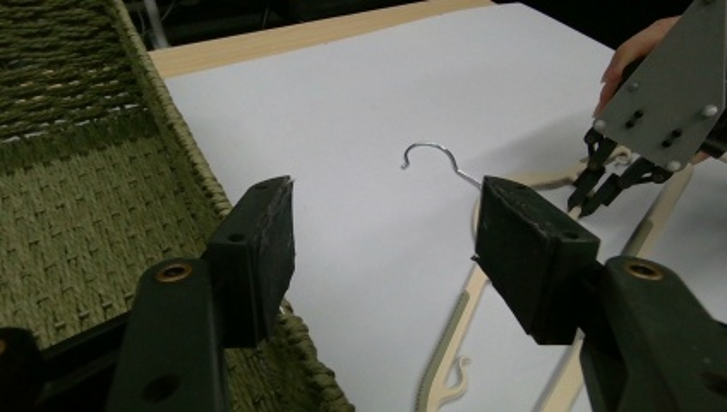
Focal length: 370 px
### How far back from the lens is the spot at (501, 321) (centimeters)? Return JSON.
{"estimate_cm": 25.3}

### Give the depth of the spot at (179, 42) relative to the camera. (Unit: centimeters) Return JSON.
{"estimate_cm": 158.2}

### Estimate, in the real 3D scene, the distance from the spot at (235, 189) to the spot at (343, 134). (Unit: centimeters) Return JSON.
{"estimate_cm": 12.0}

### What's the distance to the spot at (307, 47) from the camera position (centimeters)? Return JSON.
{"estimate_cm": 46.6}

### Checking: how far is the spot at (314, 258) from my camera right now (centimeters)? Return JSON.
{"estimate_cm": 26.9}

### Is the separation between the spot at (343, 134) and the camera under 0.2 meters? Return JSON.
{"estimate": false}

